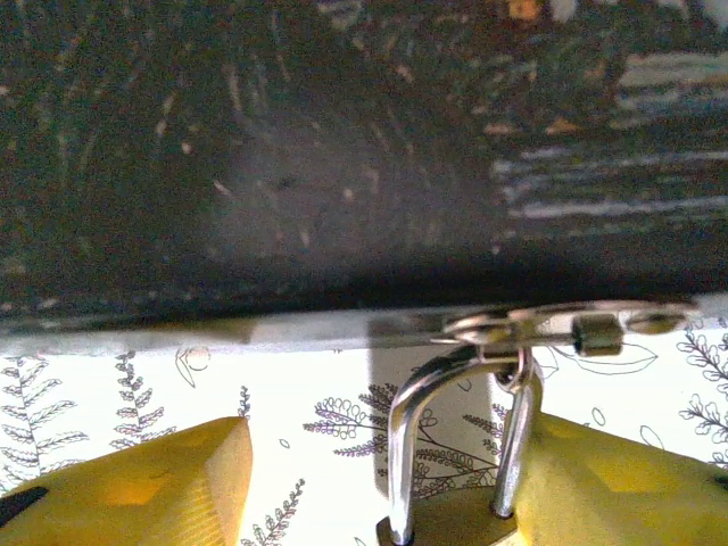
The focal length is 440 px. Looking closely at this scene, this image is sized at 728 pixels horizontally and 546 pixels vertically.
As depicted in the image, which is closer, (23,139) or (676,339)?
(23,139)

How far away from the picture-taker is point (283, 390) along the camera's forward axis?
118 mm

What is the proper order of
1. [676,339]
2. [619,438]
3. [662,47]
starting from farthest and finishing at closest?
[676,339] → [619,438] → [662,47]

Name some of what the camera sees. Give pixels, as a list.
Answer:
- hasp (601, 333)
- tiny padlock (400, 455)

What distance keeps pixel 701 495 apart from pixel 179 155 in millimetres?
77

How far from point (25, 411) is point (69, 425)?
0.56 inches

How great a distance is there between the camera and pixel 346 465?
0.113 meters

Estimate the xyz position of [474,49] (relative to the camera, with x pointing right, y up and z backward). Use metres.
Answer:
(0.010, 0.021, -0.041)

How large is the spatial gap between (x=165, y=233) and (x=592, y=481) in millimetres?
66

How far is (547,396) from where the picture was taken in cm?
11.3

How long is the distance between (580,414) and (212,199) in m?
0.107

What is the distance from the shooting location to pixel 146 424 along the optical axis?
0.391ft

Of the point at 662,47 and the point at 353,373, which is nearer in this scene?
the point at 662,47

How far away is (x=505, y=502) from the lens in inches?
3.46

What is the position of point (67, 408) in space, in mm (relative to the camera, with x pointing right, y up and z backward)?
(-83, -38, -122)

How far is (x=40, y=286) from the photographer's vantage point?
0.042 meters

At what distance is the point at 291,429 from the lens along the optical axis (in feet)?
0.381

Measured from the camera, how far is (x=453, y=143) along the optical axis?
0.040 metres
